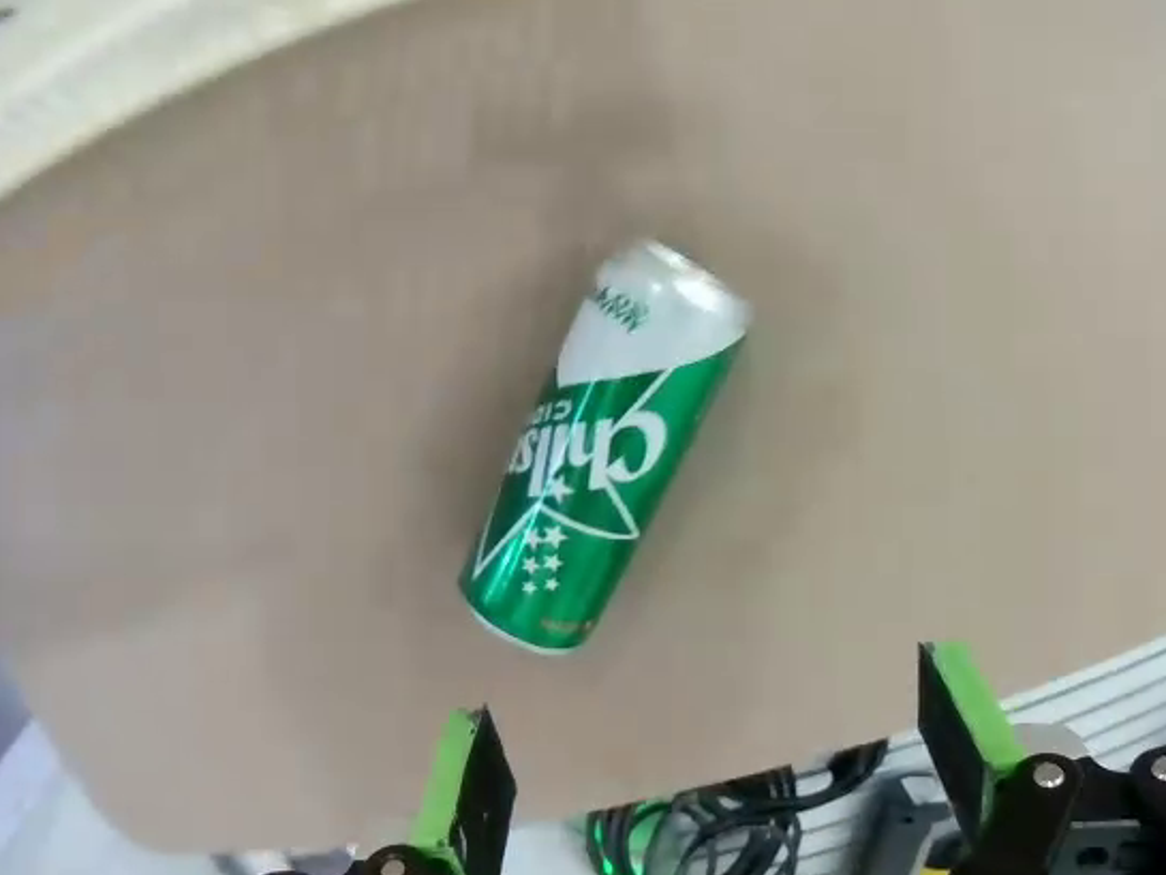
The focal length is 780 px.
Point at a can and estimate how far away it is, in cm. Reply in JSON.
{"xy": [604, 476], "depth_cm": 24.0}
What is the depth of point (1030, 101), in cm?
25.9
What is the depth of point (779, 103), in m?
0.254
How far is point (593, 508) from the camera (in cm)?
24.4
